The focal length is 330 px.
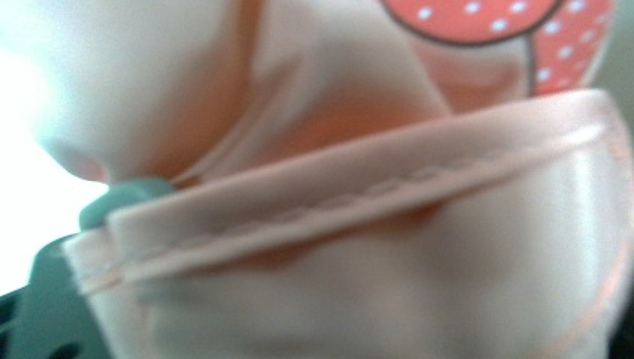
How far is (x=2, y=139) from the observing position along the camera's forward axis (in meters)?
0.12

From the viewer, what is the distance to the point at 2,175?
5.03 inches
